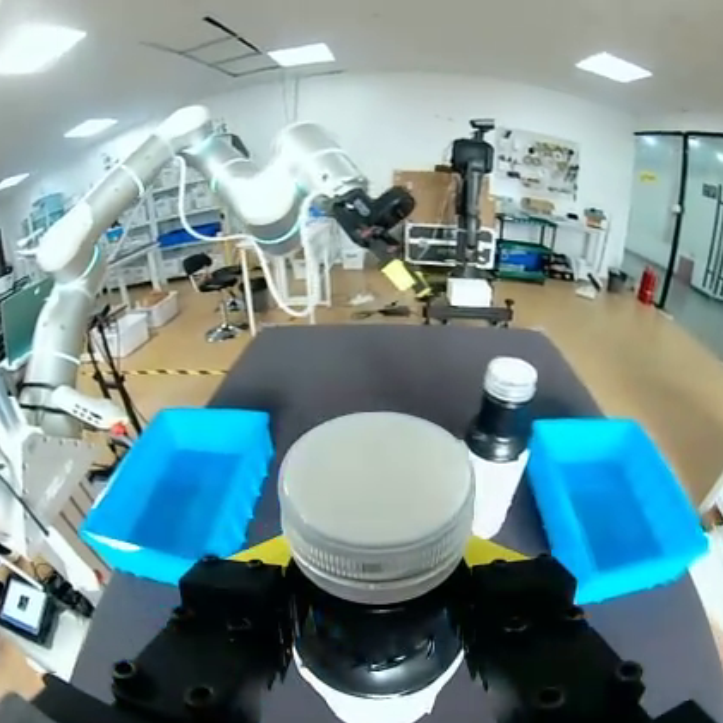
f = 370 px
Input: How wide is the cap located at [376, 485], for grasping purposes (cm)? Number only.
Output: 4.2
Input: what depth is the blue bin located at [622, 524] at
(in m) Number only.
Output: 0.369
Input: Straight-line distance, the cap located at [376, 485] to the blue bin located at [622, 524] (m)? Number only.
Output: 0.431
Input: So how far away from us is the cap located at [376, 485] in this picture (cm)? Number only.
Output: 7.8
